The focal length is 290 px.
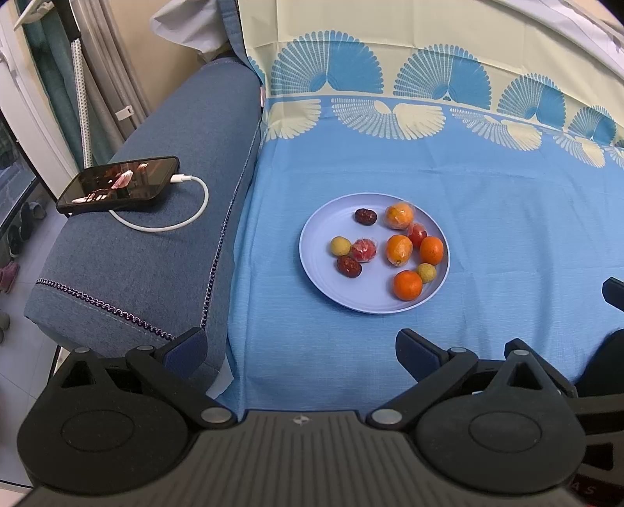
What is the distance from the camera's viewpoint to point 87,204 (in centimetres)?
25.1

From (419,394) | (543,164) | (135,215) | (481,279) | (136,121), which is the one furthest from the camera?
(136,121)

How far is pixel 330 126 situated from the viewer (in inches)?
23.59

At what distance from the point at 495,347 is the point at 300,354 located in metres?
0.24

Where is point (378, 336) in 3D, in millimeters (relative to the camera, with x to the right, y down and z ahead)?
(86, 88, 319)

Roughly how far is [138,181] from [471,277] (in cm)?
42.8

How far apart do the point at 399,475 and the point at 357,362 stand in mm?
278

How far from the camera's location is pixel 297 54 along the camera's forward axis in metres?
0.54

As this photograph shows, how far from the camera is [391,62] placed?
544mm

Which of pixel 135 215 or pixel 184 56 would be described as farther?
pixel 184 56

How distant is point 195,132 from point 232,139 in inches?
2.86

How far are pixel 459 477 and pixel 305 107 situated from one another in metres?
0.71

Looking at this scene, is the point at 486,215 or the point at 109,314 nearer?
the point at 109,314

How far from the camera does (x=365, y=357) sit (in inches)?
12.11

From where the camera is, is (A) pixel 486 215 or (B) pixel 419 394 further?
(A) pixel 486 215

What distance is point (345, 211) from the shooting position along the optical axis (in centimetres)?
42.7

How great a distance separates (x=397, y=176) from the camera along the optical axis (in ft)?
1.59

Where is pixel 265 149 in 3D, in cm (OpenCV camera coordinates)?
(-7.9, -22.5, 55.8)

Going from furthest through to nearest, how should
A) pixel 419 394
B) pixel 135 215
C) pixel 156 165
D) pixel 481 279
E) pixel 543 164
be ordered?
pixel 543 164 → pixel 481 279 → pixel 156 165 → pixel 135 215 → pixel 419 394

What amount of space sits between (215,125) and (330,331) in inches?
13.53

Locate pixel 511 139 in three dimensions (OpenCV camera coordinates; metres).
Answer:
(0.504, -0.293, 0.528)

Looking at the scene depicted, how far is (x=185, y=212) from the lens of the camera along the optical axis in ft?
0.94

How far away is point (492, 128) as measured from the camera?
0.56 metres
